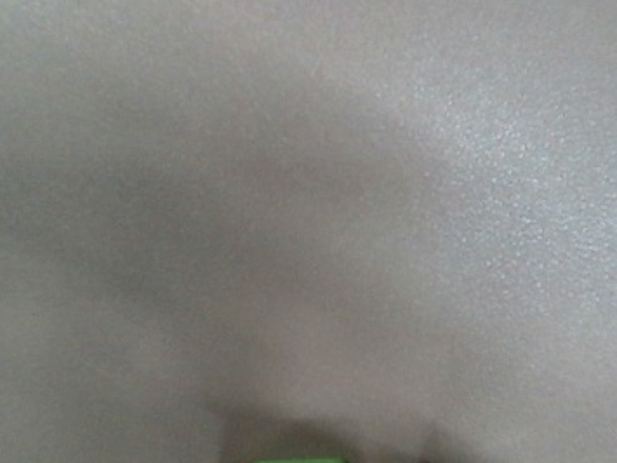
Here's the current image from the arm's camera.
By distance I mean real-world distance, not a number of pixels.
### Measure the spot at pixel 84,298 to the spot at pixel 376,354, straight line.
6.6 cm.

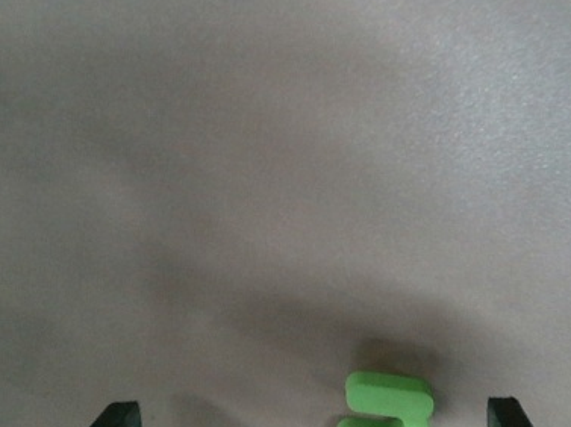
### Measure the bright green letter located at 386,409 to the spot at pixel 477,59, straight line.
9.6 cm.

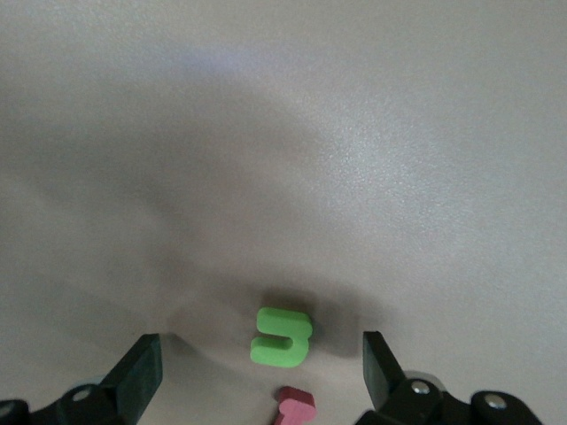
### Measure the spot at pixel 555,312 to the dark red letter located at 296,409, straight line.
12.7 cm.

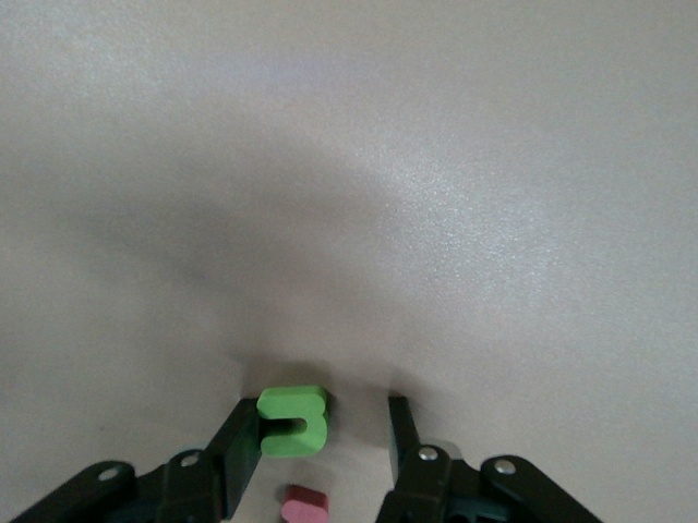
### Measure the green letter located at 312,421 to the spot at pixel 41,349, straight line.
10.0 cm.

